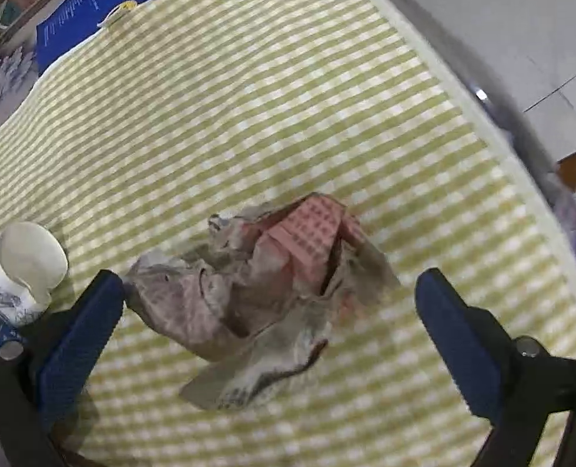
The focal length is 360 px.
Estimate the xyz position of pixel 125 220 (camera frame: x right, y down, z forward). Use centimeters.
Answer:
(-8.9, -0.5, 18.5)

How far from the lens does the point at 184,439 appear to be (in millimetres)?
148

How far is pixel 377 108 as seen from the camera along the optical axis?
0.16 meters

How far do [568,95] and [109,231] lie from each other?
1.20 meters

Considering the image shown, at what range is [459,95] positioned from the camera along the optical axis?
147 millimetres

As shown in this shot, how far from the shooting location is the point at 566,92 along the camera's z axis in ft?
2.62

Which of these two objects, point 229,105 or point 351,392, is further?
point 229,105

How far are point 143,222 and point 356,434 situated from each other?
0.477 feet

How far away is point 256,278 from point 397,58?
0.13 meters

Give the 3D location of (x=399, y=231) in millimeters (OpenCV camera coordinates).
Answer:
(46, 0, 144)

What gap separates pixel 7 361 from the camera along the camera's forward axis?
0.204 ft

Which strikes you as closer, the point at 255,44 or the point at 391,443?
the point at 391,443

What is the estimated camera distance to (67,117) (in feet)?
0.72

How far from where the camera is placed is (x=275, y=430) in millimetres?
139

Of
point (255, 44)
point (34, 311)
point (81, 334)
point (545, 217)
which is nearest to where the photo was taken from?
point (81, 334)

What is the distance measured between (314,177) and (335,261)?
2.44 inches

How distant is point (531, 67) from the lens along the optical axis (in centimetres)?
84.5

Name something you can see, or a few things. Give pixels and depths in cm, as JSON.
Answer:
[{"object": "paper wad", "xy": [267, 271], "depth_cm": 10.5}]
